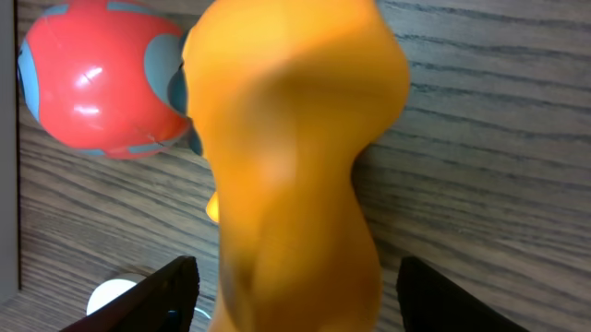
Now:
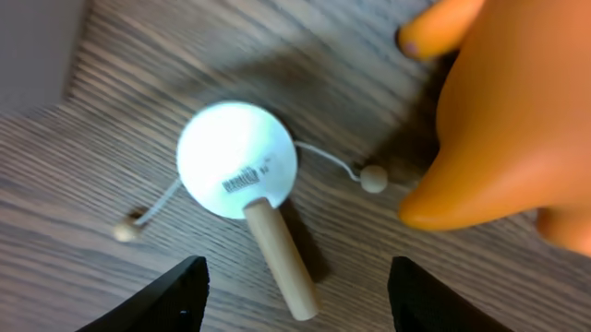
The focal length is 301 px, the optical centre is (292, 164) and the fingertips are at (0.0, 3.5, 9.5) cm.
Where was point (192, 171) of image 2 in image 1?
out of view
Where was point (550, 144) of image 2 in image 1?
out of view
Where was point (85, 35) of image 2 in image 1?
[20, 246]
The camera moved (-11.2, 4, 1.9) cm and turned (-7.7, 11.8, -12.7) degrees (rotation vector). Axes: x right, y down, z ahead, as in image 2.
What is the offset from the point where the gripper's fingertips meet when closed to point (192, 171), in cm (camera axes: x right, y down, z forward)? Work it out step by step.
Match in image 1: out of view, so can't triangulate
Depth by eye ≈ 12.9 cm
Right of the camera = (x − centre x) × depth / focal length = (192 − 292) × 12.9 / 301 = -4.3 cm
Down from the camera = (y − centre y) × depth / focal length = (171 − 164) × 12.9 / 301 = 0.3 cm
From the fingertips = (right, down, depth) − fingertips = (-4.3, 0.3, 12.9) − (0.0, 3.5, 9.5) = (-4.3, -3.2, 3.4) cm
Would the fingertips close on that exact spot? no
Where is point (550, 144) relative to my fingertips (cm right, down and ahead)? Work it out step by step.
Match in image 1: out of view, so can't triangulate
Depth by eye ≈ 7.5 cm
Right of the camera = (x − centre x) × depth / focal length = (550 − 292) × 7.5 / 301 = 6.4 cm
Down from the camera = (y − centre y) × depth / focal length = (144 − 164) × 7.5 / 301 = -0.5 cm
From the fingertips = (right, down, depth) − fingertips = (6.4, -0.5, 7.5) − (0.0, 3.5, 9.5) = (6.4, -4.0, -2.0) cm
Would the fingertips close on that exact spot? no
